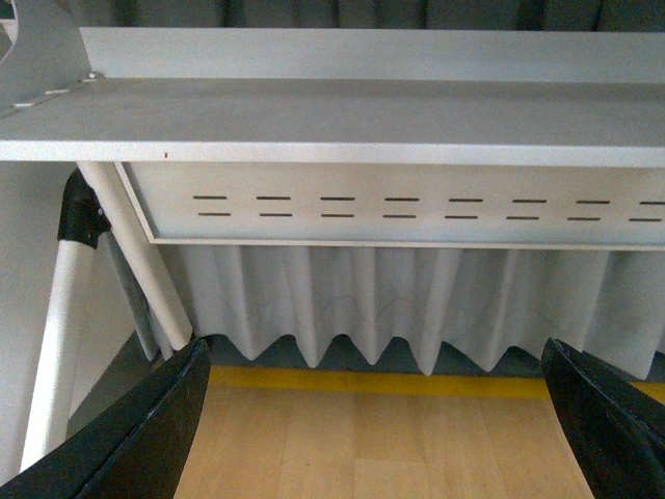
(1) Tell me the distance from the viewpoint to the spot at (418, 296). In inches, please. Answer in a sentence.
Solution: The estimated depth of the spot at (418, 296) from the camera is 29.0in.
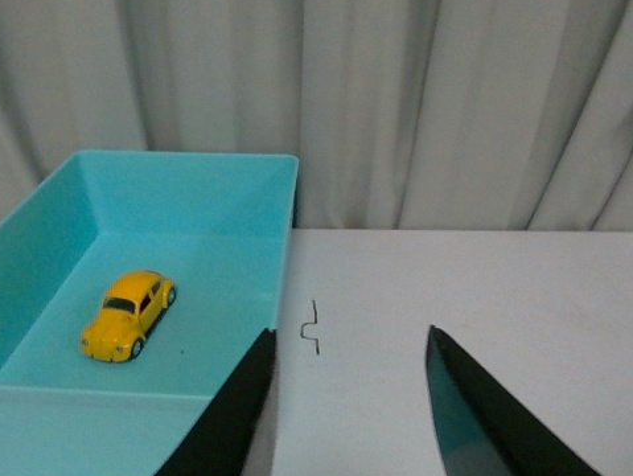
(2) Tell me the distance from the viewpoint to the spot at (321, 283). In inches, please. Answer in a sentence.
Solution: The estimated depth of the spot at (321, 283) from the camera is 21.1in.
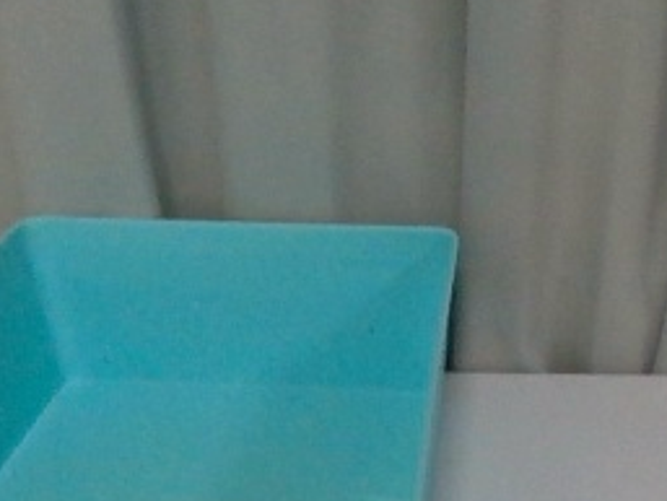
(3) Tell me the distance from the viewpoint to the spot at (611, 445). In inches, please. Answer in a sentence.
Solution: The estimated depth of the spot at (611, 445) from the camera is 21.2in.
